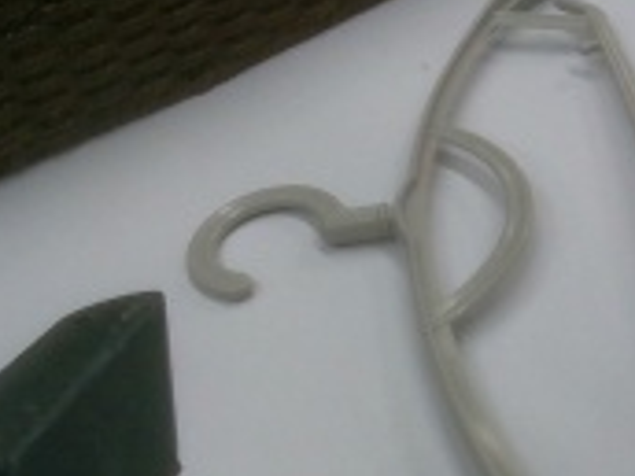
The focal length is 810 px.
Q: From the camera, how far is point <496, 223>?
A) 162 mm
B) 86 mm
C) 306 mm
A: C
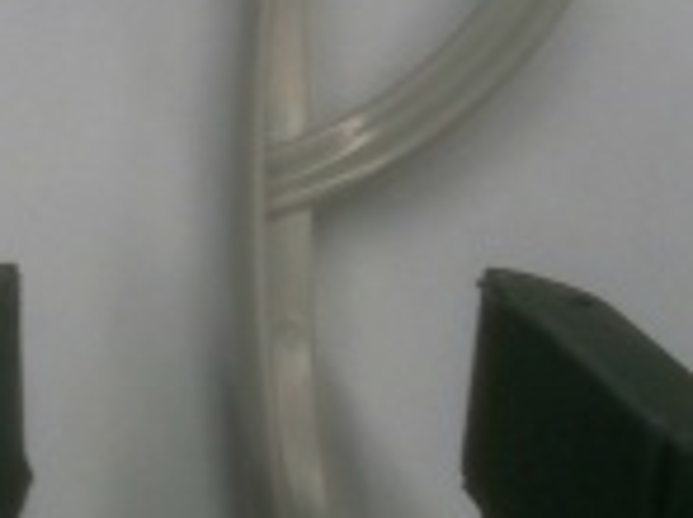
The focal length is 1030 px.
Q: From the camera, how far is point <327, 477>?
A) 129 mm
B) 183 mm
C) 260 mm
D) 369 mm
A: A
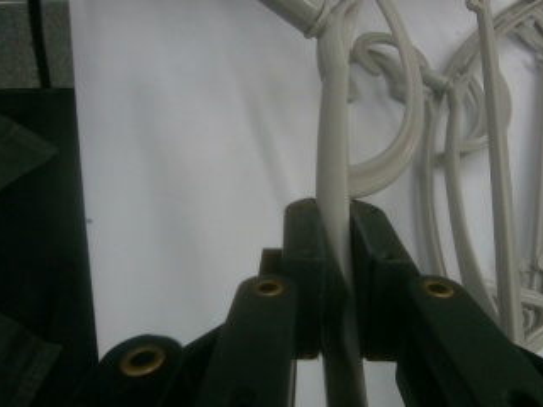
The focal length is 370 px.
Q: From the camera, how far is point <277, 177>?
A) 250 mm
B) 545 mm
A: A
